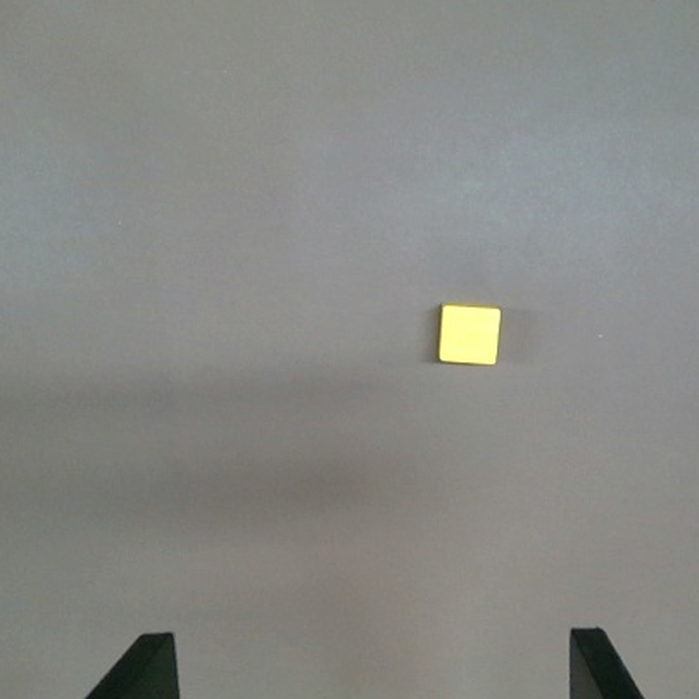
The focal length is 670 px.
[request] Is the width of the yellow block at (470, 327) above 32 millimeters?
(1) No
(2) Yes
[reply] 2
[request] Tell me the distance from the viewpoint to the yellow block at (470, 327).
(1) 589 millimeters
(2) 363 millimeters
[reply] 1
